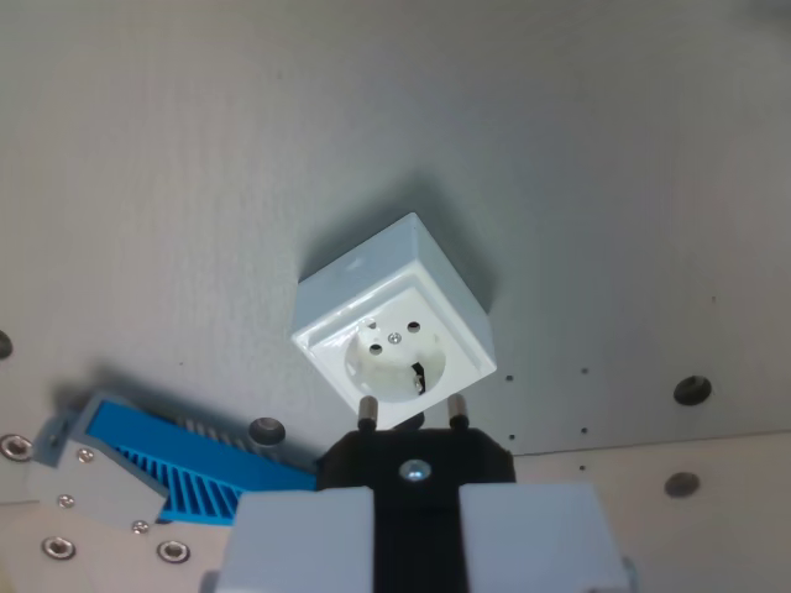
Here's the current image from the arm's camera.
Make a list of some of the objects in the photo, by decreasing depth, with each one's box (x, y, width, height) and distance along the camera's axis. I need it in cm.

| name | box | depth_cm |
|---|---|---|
| blue plastic part | [88, 400, 227, 125] | 35.7 |
| white power socket | [292, 214, 205, 215] | 29.4 |

